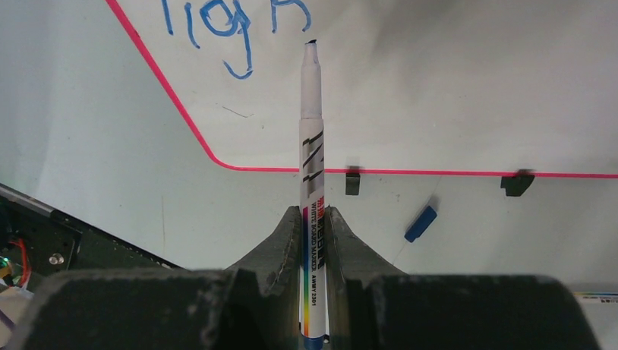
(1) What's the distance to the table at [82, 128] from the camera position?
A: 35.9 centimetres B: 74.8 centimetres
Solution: A
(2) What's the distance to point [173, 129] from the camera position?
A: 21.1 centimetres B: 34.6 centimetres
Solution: B
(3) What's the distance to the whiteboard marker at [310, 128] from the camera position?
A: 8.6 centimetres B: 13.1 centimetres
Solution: B
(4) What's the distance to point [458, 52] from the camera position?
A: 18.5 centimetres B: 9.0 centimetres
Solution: A
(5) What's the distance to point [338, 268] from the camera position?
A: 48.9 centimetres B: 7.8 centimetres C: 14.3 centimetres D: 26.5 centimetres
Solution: B
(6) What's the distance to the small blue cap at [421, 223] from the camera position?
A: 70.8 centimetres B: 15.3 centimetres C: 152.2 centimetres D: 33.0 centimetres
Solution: D
